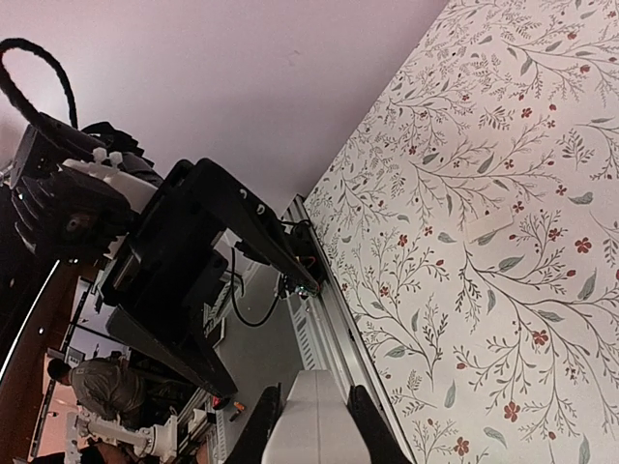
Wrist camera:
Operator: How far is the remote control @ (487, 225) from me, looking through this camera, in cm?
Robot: Around 34.7 cm
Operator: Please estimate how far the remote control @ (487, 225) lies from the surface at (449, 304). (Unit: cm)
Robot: Around 10.1 cm
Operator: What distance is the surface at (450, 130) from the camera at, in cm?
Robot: Around 46.1 cm
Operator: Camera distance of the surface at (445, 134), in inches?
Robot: Around 18.4 in
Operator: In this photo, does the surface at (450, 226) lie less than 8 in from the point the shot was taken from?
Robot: No
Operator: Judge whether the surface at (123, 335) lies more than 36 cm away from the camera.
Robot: No
